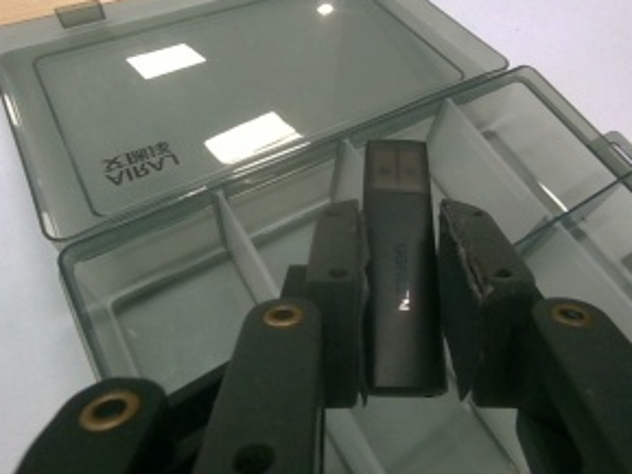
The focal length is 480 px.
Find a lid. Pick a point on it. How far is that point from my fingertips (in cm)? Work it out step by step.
Where the fingertips would meet: pixel (395, 243), depth ≈ 11.4 cm
Lid: pixel (169, 86), depth ≈ 22.5 cm
Ahead = object depth - fingertip depth = 22.5 - 11.4 = 11.1 cm
Right of the fingertips ≈ -9.8 cm
Down from the fingertips ≈ -6.7 cm
Total distance = √(ahead² + right² + down²) = √(11.1² + (-9.8)² + (-6.7)²) = 16.3 cm
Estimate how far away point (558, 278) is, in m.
0.176
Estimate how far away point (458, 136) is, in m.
0.192
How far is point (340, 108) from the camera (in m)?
0.234
